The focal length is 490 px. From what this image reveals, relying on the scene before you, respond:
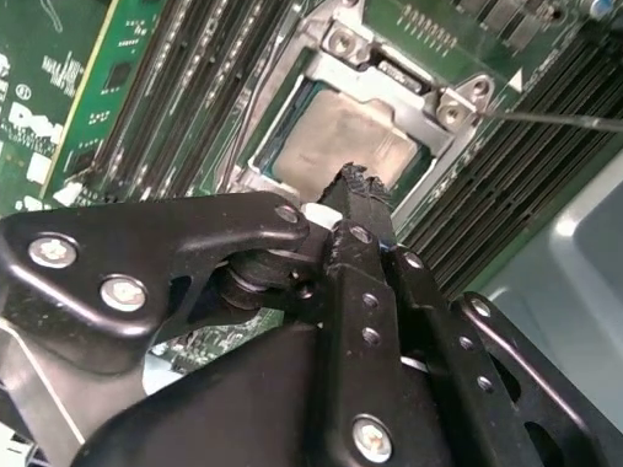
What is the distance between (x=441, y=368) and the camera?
0.286ft

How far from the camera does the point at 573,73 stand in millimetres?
167

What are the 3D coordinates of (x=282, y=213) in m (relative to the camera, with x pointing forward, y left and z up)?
(0.116, 0.007, 0.005)

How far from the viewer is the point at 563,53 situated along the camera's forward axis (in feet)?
0.541

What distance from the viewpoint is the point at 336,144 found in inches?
6.93

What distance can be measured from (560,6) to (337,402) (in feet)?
0.509

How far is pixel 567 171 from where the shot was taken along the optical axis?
188mm

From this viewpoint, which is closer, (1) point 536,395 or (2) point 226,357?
(2) point 226,357

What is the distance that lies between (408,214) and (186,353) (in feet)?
0.432

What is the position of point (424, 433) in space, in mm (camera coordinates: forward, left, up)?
(77, -18, -32)

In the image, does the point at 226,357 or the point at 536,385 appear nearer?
the point at 226,357

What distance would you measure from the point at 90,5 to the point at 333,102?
86 mm

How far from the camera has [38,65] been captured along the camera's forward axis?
17.0 centimetres

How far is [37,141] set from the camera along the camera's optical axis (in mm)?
185

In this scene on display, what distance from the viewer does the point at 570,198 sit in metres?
0.196

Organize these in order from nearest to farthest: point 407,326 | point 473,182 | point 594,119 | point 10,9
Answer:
point 407,326, point 594,119, point 10,9, point 473,182

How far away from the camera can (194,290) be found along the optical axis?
0.317 feet

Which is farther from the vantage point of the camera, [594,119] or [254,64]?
[254,64]

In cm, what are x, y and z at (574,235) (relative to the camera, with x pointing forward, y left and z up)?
(19.3, -10.6, -0.1)

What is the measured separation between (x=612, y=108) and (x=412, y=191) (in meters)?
0.078

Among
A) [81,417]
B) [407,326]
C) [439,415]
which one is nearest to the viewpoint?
[81,417]

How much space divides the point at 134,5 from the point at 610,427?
0.509 ft
